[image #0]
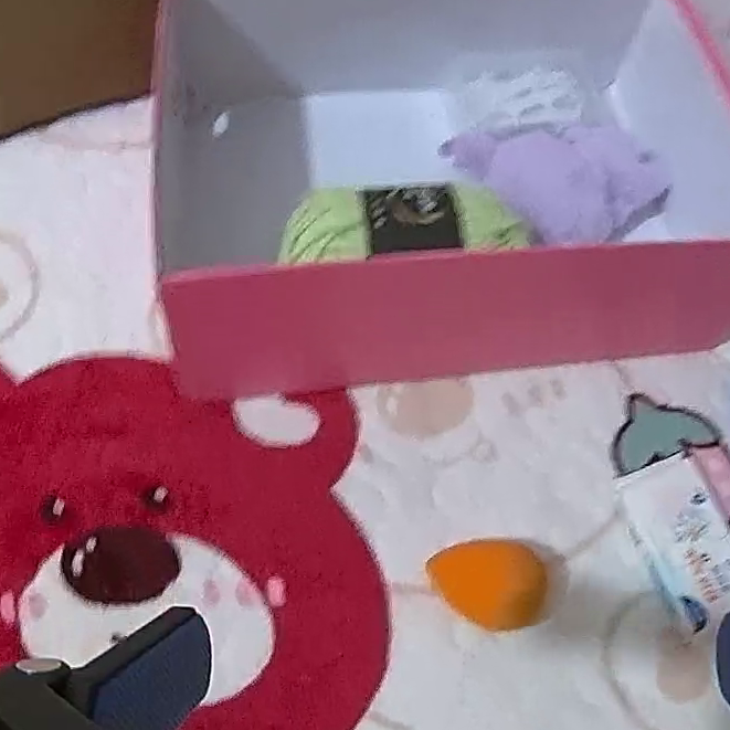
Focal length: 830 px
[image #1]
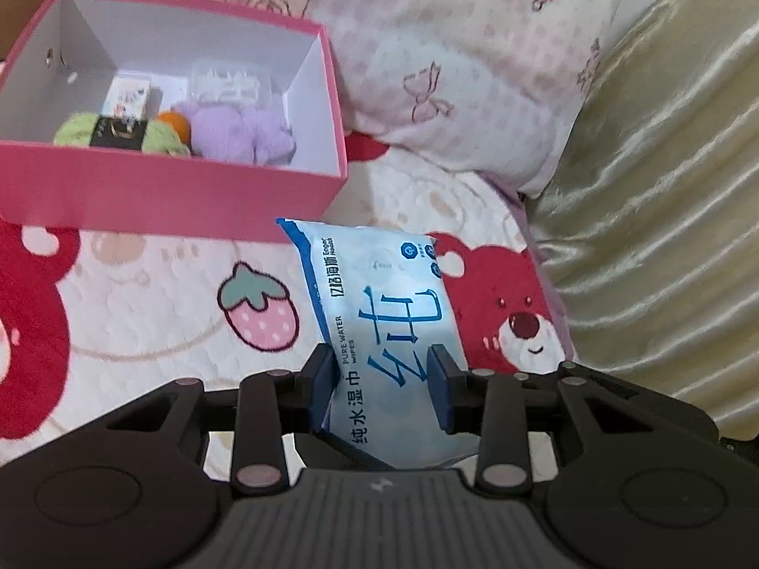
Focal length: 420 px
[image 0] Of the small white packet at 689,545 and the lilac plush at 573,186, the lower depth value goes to the small white packet.
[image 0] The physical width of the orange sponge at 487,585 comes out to 5.4 centimeters.
